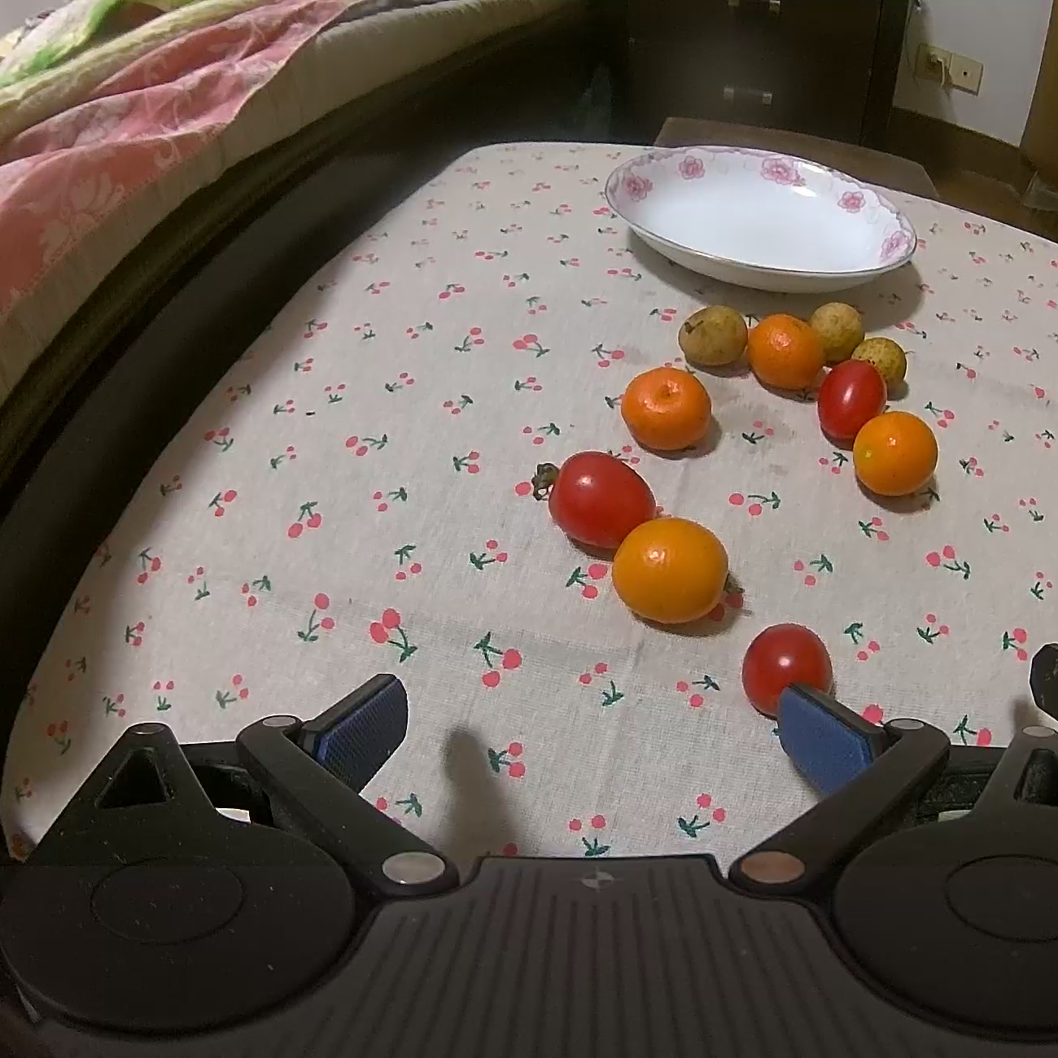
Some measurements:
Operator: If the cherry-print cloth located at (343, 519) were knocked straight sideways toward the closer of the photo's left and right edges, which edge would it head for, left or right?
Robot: left
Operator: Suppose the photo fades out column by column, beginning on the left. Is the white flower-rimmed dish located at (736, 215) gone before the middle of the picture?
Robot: no
